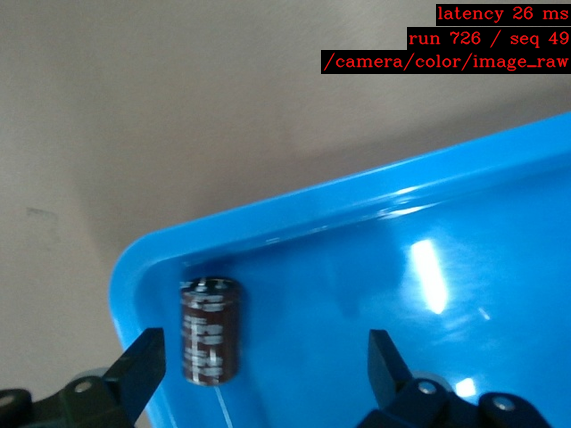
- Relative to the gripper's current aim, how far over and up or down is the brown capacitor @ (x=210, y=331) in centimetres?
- Move 2.5 cm to the left and 1.1 cm up.
